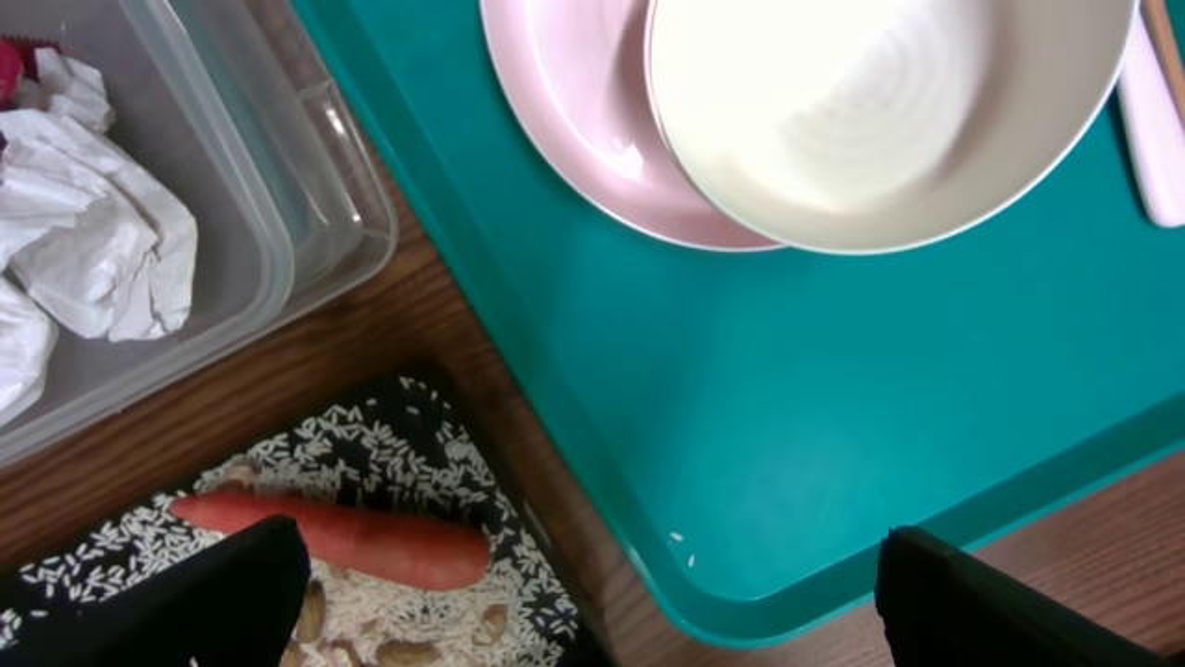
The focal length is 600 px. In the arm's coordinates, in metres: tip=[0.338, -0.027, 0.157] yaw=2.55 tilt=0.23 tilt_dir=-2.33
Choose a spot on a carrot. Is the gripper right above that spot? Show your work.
Carrot: at (421, 553)
Spot straight below the gripper: (578, 326)
Gap right in the picture: about -0.066 m
Gap up in the picture: about -0.090 m
Picture right, in the arm's axes = (cos(yaw), sin(yaw)) = (cos(2.55), sin(2.55)) = (-0.830, 0.558)
Picture up, in the arm's axes = (-sin(yaw), cos(yaw)) = (-0.558, -0.830)
Move = gap right * picture right + gap up * picture up = -0.066 * (-0.830, 0.558) + (-0.090) * (-0.558, -0.830) = (0.105, 0.038) m
Goal = tip + move = (0.338, -0.027) + (0.105, 0.038) = (0.443, 0.011) m
Length of the move = sqrt(0.105^2 + 0.038^2) = 0.112 m
Lined up (within 0.02 m)? 0.112 >= 0.02, so no
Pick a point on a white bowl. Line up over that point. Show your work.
White bowl: at (1056, 37)
Spot straight below the gripper: (578, 326)
Gap right in the picture: about 0.138 m
Gap up in the picture: about 0.100 m
Picture right, in the arm's axes = (cos(yaw), sin(yaw)) = (cos(2.55), sin(2.55)) = (-0.830, 0.558)
Picture up, in the arm's axes = (-sin(yaw), cos(yaw)) = (-0.558, -0.830)
Move = gap right * picture right + gap up * picture up = 0.138 * (-0.830, 0.558) + 0.100 * (-0.558, -0.830) = (-0.170, -0.006) m
Goal = tip + move = (0.338, -0.027) + (-0.170, -0.006) = (0.168, -0.033) m
Length of the move = sqrt((-0.170)^2 + (-0.006)^2) = 0.170 m
Lined up before moving (within 0.02 m)? 0.170 >= 0.02, so no
